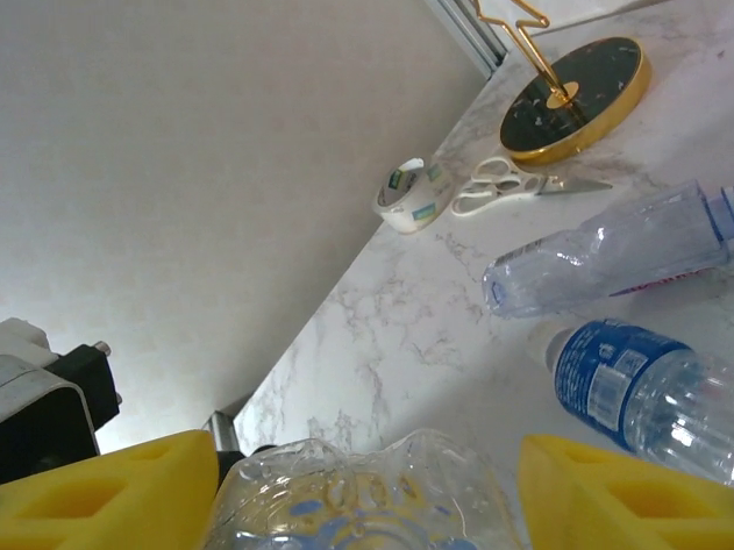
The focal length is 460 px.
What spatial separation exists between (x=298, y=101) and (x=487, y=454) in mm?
526

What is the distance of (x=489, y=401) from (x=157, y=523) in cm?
32.0

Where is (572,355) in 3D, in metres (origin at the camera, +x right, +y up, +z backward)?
(0.118, -0.046, -0.262)

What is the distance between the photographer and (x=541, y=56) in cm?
44.4

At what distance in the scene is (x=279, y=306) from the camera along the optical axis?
2.344ft

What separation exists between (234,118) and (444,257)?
346 millimetres

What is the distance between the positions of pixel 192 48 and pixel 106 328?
0.39 m

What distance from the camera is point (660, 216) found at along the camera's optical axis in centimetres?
27.8

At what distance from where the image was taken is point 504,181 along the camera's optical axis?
19.42 inches

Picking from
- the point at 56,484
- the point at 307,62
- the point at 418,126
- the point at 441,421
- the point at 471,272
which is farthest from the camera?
the point at 418,126

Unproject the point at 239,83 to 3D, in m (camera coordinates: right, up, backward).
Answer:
(-0.170, 0.256, -0.608)

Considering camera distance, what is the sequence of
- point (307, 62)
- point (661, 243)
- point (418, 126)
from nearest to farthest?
point (661, 243), point (307, 62), point (418, 126)

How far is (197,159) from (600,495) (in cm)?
63.2

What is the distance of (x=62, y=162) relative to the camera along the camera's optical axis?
54.4cm

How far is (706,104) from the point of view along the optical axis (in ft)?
1.19

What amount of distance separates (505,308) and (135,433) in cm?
59.0

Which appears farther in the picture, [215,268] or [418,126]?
[418,126]

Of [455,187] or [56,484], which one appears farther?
[455,187]

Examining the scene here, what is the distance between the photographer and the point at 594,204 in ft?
1.28

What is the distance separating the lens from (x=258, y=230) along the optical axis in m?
0.67

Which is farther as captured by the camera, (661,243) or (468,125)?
(468,125)

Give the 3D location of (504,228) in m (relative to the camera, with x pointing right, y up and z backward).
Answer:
(0.138, 0.047, -0.461)

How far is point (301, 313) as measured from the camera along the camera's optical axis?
732mm
